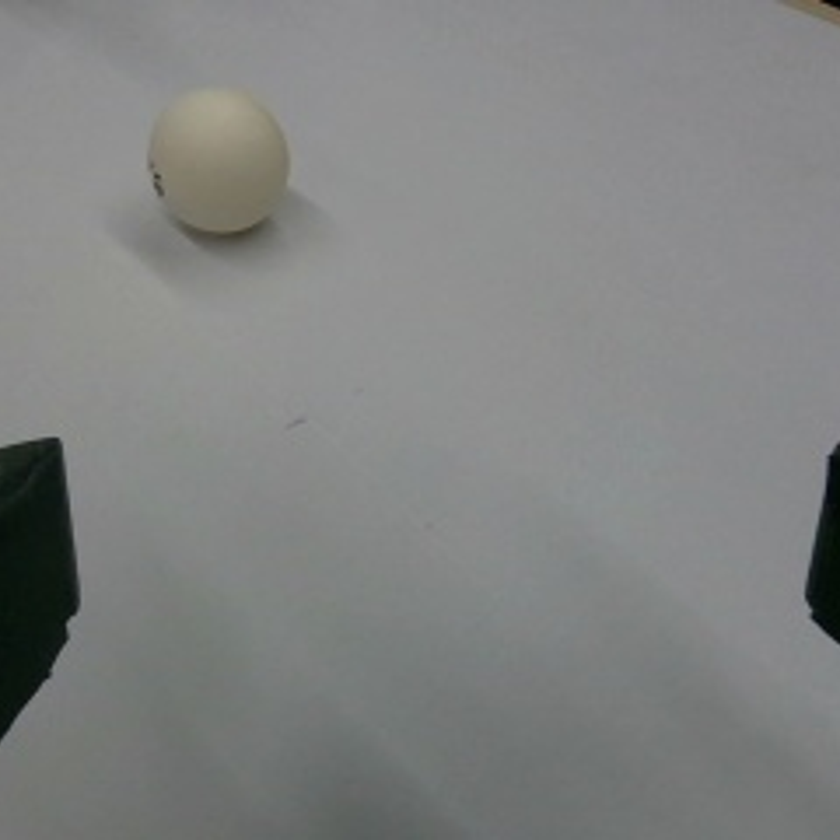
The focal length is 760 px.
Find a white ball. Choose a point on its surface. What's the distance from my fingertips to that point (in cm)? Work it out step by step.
Where the fingertips would meet: at (437, 463), depth ≈ 11.2 cm
White ball: at (222, 155), depth ≈ 20.5 cm
Ahead = object depth - fingertip depth = 20.5 - 11.2 = 9.3 cm
Right of the fingertips ≈ -5.0 cm
Down from the fingertips ≈ -7.8 cm
Straight-line distance = √(ahead² + right² + down²) = √(9.3² + (-5.0)² + (-7.8)²) = 13.1 cm
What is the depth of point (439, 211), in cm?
25.0
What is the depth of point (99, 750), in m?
0.138
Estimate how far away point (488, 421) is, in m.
0.197
